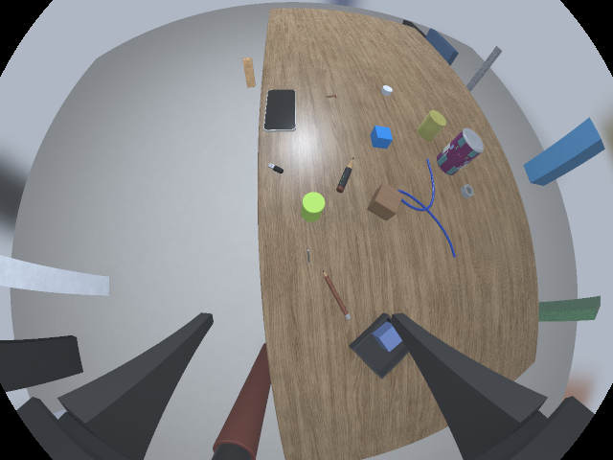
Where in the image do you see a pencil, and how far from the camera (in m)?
[336,295], 0.349 m

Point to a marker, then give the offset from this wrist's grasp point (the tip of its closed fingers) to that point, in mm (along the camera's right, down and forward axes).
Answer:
(345, 177), offset (77, -146, 303)

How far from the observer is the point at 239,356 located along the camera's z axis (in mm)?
1021

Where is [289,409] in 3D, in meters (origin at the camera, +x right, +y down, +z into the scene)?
(-0.031, 0.331, 0.294)

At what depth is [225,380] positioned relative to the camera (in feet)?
3.178

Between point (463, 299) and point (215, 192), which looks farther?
point (215, 192)

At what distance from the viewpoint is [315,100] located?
1.543ft

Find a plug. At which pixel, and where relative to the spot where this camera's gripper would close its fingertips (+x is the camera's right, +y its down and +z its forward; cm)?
(276, 168), offset (-5.6, -16.5, 30.2)

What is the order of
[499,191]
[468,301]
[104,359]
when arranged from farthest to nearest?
[104,359]
[499,191]
[468,301]

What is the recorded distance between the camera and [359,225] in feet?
1.286

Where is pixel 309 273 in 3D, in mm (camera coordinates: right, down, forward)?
(6, 75, 363)

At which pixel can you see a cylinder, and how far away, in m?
(312, 206), 0.340 m

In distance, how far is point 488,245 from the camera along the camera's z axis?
40.5 centimetres

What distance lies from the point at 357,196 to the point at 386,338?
26.8 centimetres

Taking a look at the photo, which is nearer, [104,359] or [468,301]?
[468,301]

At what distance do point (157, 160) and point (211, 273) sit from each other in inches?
39.06

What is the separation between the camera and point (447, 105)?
1.731 ft

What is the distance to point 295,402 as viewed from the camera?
300 millimetres

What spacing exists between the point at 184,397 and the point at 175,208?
4.091 ft

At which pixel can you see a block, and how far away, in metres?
[387,336], 0.306 metres

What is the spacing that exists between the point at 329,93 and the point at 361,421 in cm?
76.5

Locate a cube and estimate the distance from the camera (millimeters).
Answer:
(385, 201), 359 millimeters

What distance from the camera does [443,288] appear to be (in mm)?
371
